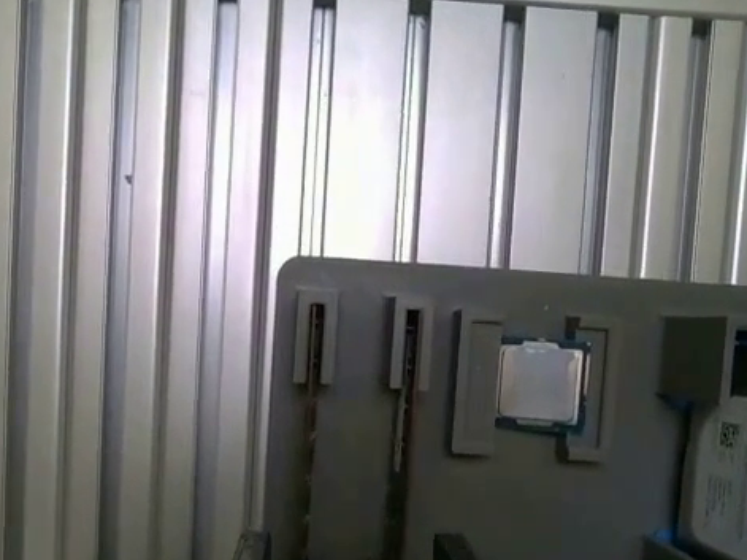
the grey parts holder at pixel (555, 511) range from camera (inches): 10.2
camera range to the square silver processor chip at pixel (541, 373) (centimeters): 24.8
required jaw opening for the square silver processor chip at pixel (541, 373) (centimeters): 3.2
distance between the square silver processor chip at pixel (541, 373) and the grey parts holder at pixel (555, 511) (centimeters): 6.0
